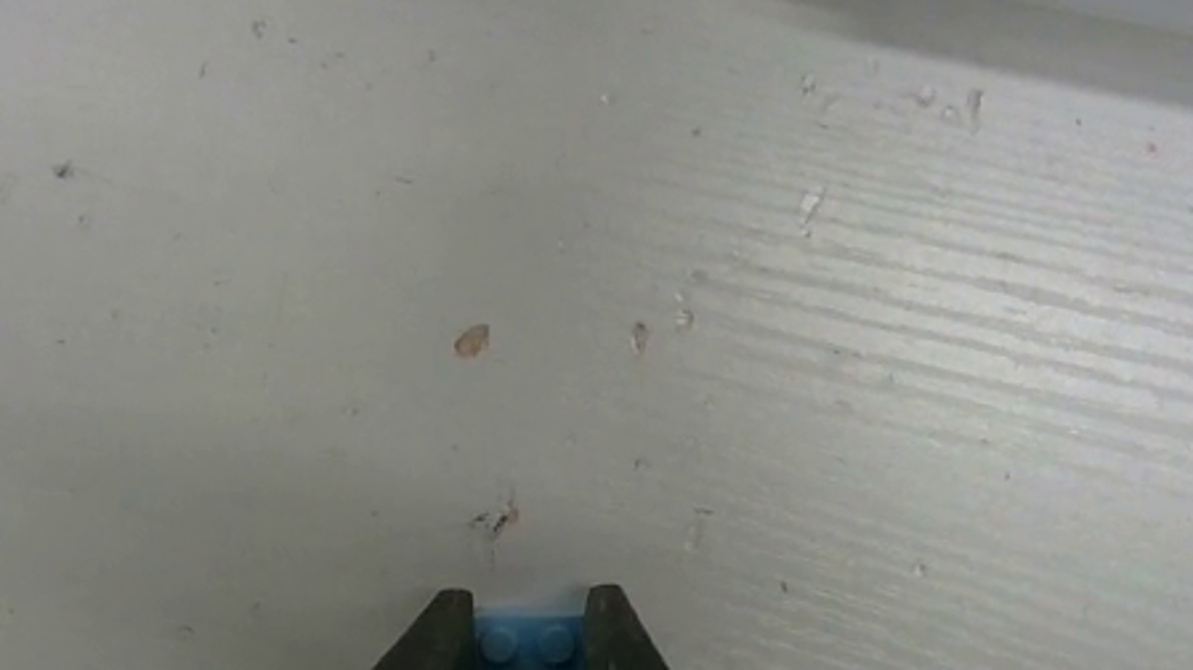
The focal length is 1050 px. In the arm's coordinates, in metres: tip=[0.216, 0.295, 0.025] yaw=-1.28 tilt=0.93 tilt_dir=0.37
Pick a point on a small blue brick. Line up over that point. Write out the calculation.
Small blue brick: pixel (527, 652)
Going straight down, the gripper lands at: (534, 611)
Error right in the picture ≈ 0.001 m
Error up in the picture ≈ -0.004 m
Picture right, in the arm's axes = (cos(yaw), sin(yaw)) = (cos(-1.28), sin(-1.28)) = (0.287, -0.958)
Picture up, in the arm's axes = (-sin(yaw), cos(yaw)) = (0.958, 0.287)
Move = error right × picture right + error up × picture up = 0.001 × (0.287, -0.958) + (-0.004) × (0.958, 0.287) = (-0.004, -0.002) m
Target = tip + move = (0.216, 0.295) + (-0.004, -0.002) = (0.212, 0.293) m
Length of the move = √((-0.004)² + (-0.002)²) = 0.004 m
Lined up to begin with (within 0.02 m)? 0.004 < 0.02, so yes
